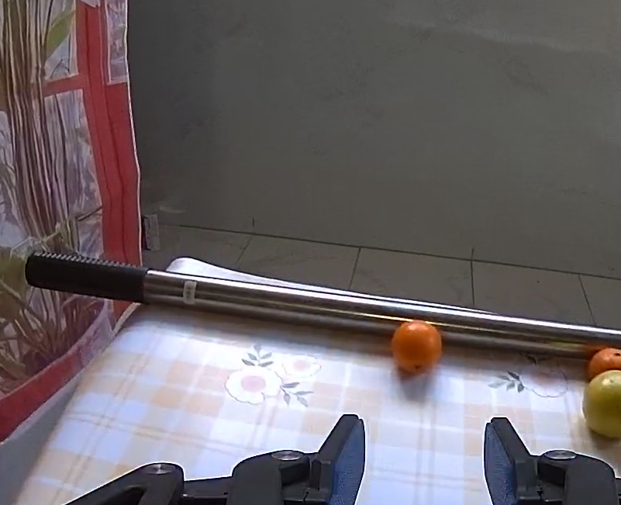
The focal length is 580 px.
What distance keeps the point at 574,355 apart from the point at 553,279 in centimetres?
111.0

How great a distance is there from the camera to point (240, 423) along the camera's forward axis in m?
0.366

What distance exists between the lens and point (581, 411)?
372mm

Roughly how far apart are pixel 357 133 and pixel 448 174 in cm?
24.8

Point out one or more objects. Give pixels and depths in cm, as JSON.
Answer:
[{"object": "green-yellow citrus", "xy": [614, 403], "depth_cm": 33.5}]

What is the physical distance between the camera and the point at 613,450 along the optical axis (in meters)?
0.338

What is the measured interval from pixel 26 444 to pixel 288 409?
21.69 inches

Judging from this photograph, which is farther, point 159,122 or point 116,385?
point 159,122

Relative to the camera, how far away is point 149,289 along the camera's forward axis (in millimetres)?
470

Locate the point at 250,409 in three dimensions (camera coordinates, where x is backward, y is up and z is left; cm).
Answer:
(-37.8, -10.4, 4.2)

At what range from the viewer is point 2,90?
618 mm

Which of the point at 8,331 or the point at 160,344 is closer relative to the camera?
the point at 160,344

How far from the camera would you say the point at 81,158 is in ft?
2.551

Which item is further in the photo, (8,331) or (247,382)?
(8,331)

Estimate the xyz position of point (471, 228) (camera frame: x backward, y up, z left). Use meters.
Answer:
(-1.467, 0.065, -0.416)

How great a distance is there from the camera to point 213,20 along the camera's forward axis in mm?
1349

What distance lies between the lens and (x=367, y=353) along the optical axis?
1.415ft

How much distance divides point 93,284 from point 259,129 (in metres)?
1.036
